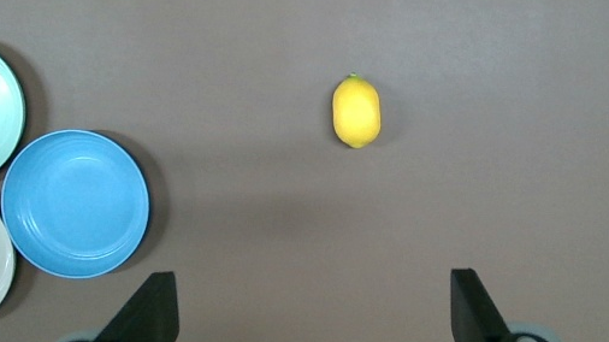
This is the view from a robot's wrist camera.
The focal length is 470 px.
[request] Hey, is the lemon at (355, 98) within 90 centimetres of your fingertips right now?
[reply] yes
